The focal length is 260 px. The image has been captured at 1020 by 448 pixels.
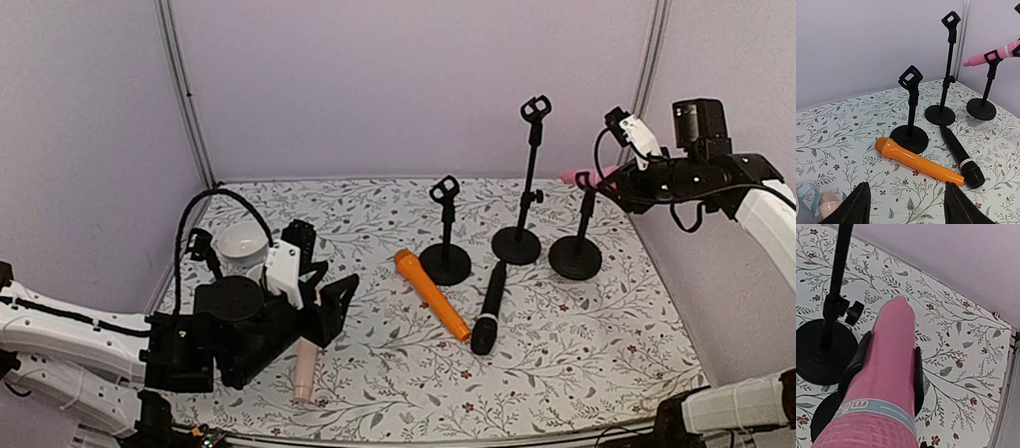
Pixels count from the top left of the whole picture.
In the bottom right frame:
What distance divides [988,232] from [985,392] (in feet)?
0.965

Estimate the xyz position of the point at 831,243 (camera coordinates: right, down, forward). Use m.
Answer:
(-0.159, -0.198, 0.517)

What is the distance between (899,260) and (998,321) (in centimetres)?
25.8

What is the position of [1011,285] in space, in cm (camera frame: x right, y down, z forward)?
(22.1, -10.2, 52.4)

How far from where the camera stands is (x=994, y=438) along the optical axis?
44.6cm

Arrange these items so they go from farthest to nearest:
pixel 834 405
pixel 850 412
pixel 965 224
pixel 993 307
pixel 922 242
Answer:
pixel 993 307
pixel 922 242
pixel 965 224
pixel 834 405
pixel 850 412

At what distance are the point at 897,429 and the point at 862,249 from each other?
0.509 meters

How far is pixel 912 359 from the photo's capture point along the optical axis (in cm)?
13.8

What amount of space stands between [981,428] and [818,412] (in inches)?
11.35

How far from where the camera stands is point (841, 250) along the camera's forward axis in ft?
0.716

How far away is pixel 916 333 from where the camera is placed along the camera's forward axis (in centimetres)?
48.4

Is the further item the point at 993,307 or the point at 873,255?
the point at 993,307

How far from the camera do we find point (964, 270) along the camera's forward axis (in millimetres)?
541

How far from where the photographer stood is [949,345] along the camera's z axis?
0.497 meters

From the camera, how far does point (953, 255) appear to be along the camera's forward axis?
0.522 meters

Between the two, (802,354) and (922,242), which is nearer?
(802,354)

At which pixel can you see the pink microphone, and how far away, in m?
(879,374), 0.111 m

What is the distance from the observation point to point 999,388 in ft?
1.620
